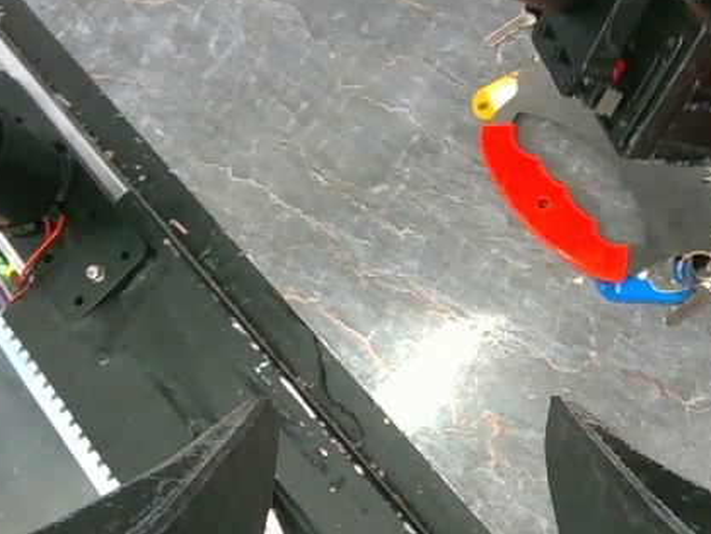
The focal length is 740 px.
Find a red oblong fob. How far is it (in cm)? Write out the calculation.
Pixel: (560, 224)
Edge pixels: (481, 132), (617, 281)
Span in pixels = sqrt((617 - 481)^2 + (281 - 132)^2) = 202 px
True span ≈ 11.4 cm
Depth = focal length * true span / span in pixels = 740 * 11.4 / 202 = 41.8 cm
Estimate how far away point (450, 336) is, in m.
0.400
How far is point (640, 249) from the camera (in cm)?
38.4
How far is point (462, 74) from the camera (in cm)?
43.2
